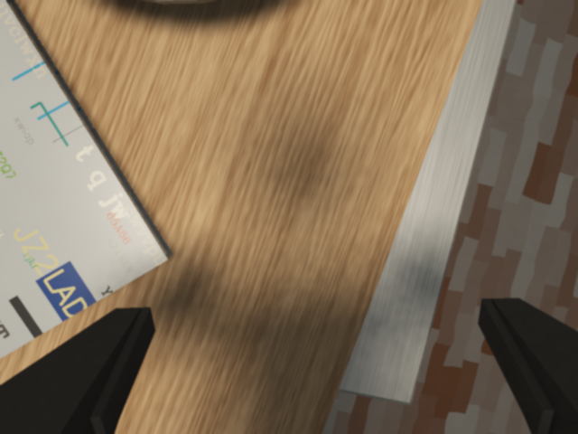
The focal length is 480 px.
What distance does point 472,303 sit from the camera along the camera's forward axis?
37.53 inches

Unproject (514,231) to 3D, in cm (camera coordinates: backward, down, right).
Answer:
(-95.3, 2.8, 44.4)

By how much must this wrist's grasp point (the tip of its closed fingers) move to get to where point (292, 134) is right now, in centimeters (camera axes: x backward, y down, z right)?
(-11.3, -6.0, -0.4)

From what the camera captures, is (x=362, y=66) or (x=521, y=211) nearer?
(x=362, y=66)

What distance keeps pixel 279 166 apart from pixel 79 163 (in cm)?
8.4

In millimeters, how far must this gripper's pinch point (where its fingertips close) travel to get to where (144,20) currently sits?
163

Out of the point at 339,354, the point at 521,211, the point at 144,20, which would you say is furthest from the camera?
the point at 521,211

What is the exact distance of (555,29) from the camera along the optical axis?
933mm

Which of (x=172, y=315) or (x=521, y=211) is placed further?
(x=521, y=211)

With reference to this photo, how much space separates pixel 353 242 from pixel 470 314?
0.816m

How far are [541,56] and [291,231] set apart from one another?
0.916 meters

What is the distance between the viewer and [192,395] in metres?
0.225

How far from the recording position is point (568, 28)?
936 mm

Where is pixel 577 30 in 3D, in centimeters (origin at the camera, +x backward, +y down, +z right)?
(-93.9, -36.2, 56.0)

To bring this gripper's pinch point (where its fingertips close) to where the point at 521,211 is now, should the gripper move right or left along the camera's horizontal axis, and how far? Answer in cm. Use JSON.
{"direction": "right", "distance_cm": 45.2}

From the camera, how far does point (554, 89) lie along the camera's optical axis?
0.942m

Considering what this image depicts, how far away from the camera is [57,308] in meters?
0.198

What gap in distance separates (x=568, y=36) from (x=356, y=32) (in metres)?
0.918

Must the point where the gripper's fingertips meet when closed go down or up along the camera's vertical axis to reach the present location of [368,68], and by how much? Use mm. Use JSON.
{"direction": "up", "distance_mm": 91}

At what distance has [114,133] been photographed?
0.212 metres

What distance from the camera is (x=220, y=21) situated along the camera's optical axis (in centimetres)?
21.4

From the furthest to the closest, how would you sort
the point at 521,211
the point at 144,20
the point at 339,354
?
the point at 521,211, the point at 339,354, the point at 144,20

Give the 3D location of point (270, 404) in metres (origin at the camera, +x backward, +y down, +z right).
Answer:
(-0.229, 0.089, -0.009)

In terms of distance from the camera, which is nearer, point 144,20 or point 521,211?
point 144,20

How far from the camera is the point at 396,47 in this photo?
0.736 ft

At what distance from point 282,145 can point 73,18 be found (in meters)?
0.104

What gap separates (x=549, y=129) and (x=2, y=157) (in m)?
0.990
